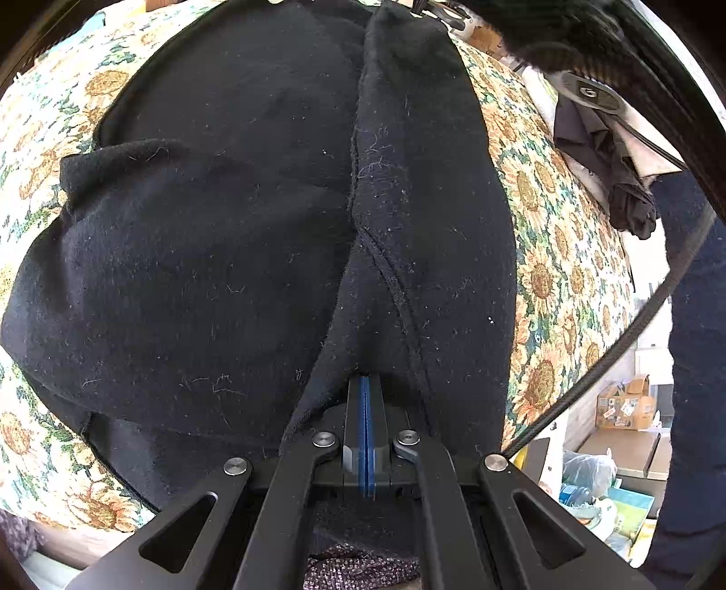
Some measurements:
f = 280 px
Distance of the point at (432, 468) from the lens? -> Roughly 6.8 cm.
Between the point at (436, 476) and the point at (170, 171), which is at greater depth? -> The point at (170, 171).
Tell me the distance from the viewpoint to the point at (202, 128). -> Roughly 13.2 cm.
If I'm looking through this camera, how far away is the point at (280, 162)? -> Roughly 14.7 cm.
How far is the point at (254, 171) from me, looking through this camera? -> Roughly 14.0 cm.
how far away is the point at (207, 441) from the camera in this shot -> Roughly 11.3 cm.
